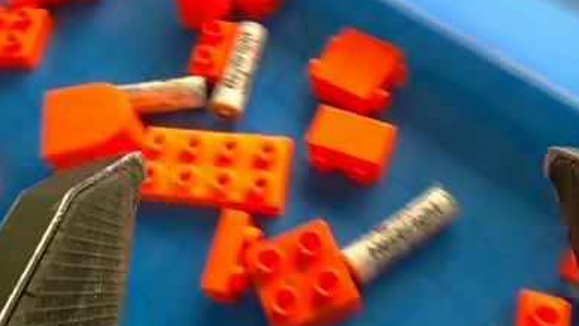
1. Does the silver-grey battery seen at (376, 250) measure less than 30 mm from side to side?
A. No
B. Yes
B
2. Can you tell how far the silver-grey battery seen at (376, 250) is from the camera?
A. 309 mm
B. 201 mm
B
3. Compute the real length of the silver-grey battery seen at (376, 250).
A. 74 mm
B. 26 mm
C. 44 mm
C
